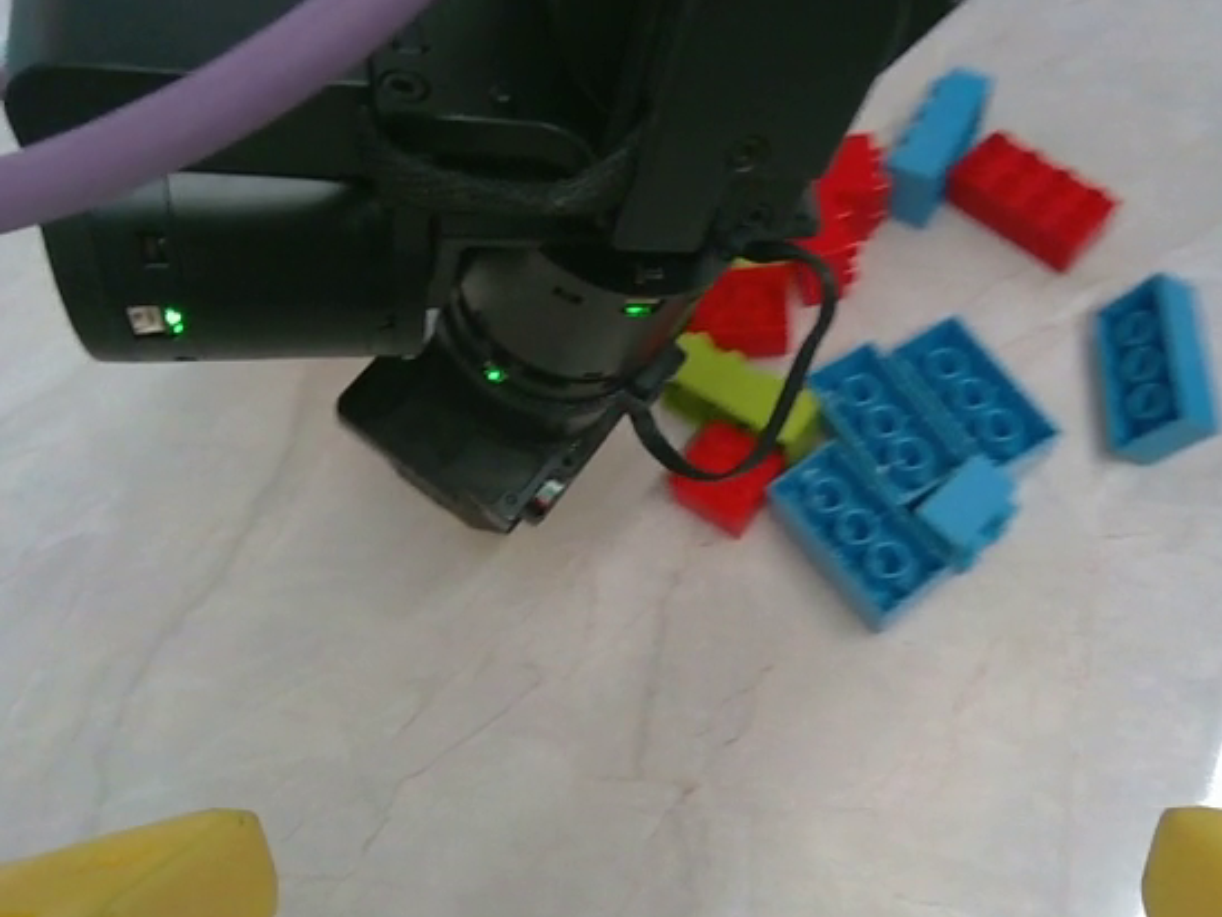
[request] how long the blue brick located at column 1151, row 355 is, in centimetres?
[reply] 6.7 centimetres
